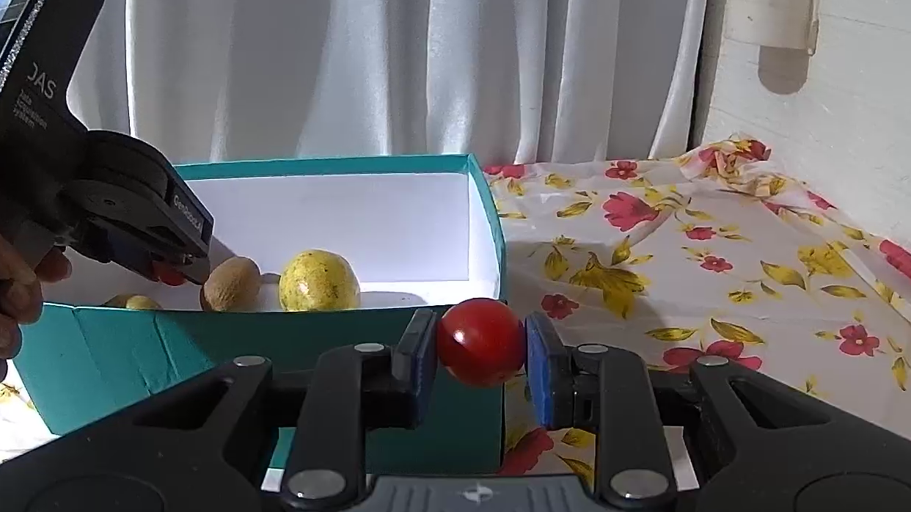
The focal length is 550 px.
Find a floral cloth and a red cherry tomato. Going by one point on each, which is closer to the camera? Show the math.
Floral cloth: at (689, 257), depth ≈ 48.2 cm
Red cherry tomato: at (480, 336), depth ≈ 12.6 cm
Compare the depths: 12.6 < 48.2
Answer: red cherry tomato
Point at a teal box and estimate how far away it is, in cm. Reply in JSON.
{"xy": [416, 224], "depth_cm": 42.4}
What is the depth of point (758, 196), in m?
0.593
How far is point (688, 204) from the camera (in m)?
0.595
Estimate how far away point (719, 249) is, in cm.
48.9
